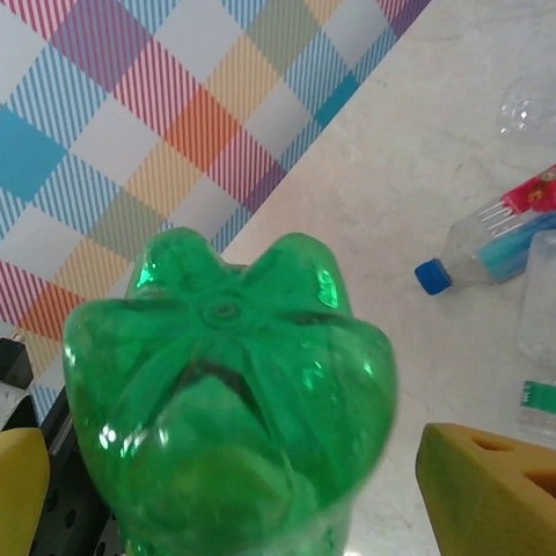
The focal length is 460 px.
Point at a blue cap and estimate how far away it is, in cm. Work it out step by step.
Position in the image: (431, 272)
Endpoints: (425, 263), (441, 291)
Apparent size = √((441 - 425)² + (291 - 263)²) = 32 px
Actual size ≈ 2.9 cm
Distance from the camera = focal length × actual size / apparent size = 460 × 2.9 / 32 = 41.7 cm
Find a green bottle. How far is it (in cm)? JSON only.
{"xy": [233, 394], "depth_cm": 6.6}
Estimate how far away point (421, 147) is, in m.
0.527
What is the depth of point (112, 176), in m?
0.614
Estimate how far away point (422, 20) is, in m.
0.618
